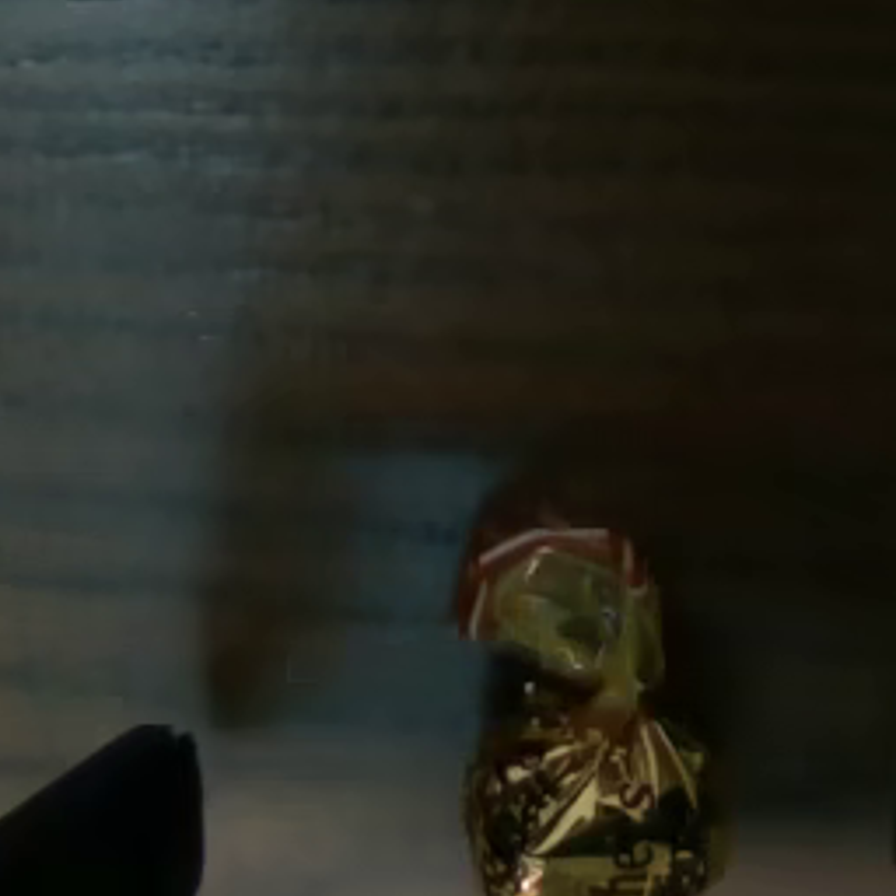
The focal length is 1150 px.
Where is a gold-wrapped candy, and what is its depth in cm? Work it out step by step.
Position in the image: (579, 761)
Edges: (471, 769), (705, 753)
Size in pixels = sqrt((705 - 471)^2 + (769 - 753)^2) = 235 px
Real size ≈ 2.0 cm
Distance from the camera = focal length * real size / size in pixels = 1150 * 2.0 / 235 = 9.8 cm
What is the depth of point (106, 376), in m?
0.089
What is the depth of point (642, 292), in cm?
8.5
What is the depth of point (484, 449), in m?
0.091
